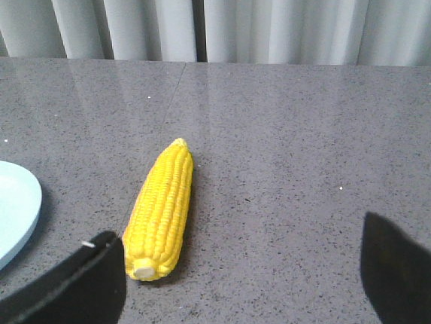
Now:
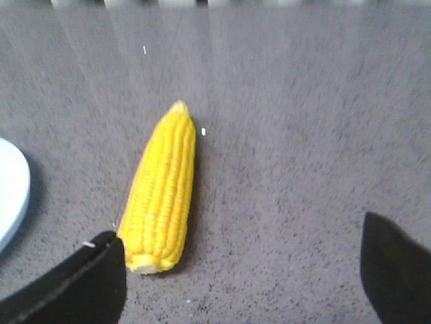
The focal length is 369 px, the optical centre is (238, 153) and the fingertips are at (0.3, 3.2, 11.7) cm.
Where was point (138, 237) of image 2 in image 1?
[140, 241]
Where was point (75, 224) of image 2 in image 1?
[79, 240]
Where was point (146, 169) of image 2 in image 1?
[148, 188]
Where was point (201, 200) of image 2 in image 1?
[195, 222]
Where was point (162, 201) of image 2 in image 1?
[162, 213]
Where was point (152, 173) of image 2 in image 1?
[154, 191]
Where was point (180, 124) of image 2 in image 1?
[180, 154]
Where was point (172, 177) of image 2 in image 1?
[172, 195]
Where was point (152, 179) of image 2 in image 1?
[154, 196]
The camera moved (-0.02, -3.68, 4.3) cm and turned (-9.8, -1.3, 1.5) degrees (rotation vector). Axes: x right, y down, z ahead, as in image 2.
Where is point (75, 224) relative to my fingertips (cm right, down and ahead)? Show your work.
Same point in image 1: (79, 240)
Lens distortion: small
Without the rotation = (79, 240) rotated by (9.8, 1.3, -1.5) degrees = (94, 179)
Disparity in y = 179 − 224 = -45 px
Pixels from centre = 179 − 153 = 26 px
Depth = (focal length × move down − pixels from centre × move ahead) / disparity = (369 × (-3.68) − 26 × 4.3) / (-45) = (-1357.92 − 111.8) / (-45) = -1469.72 / (-45) = 32.7 cm
Right of the camera ≈ -14.3 cm
Down from the camera ≈ 6.2 cm
From the fingertips = (right, down, depth) − fingertips = (-14.3, 6.2, 32.7) − (0.3, 3.2, 11.7) = (-14.6, 3.0, 21.0) cm
Between the fingers? no
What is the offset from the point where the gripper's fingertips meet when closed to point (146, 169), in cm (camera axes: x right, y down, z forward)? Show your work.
Same point in image 1: (148, 188)
Lens distortion: small
Without the rotation = (148, 188) rotated by (9.8, 1.3, -1.5) degrees = (157, 127)
Disparity in y = 127 − 169 = -42 px
Pixels from centre = 127 − 153 = -26 px
Depth = (focal length × move down − pixels from centre × move ahead) / disparity = (369 × (-3.68) − (-26) × 4.3) / (-42) = (-1357.92 − (-111.8)) / (-42) = -1246.12 / (-42) = 29.7 cm
Right of the camera = (x − centre x) × depth / focal length = (146 − 238) × 29.7 / 369 = -7.4 cm
Down from the camera = (y − centre y) × depth / focal length = (169 − 153) × 29.7 / 369 = 1.3 cm
From the fingertips = (right, down, depth) − fingertips = (-7.4, 1.3, 29.7) − (0.3, 3.2, 11.7) = (-7.7, -1.9, 18.0) cm
Between the fingers? no
